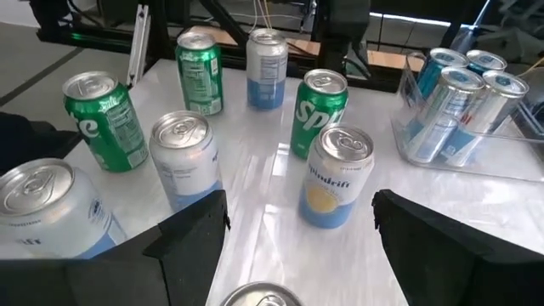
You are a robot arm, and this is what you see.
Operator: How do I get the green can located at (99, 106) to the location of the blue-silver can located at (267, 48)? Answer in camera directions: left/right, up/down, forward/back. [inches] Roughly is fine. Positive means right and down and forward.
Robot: 7, -4, 4
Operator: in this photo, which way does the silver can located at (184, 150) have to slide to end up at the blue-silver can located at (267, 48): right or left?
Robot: right
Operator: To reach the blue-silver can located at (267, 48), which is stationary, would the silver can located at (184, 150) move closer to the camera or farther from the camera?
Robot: farther
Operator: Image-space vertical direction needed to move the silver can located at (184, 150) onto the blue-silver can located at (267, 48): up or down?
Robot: up
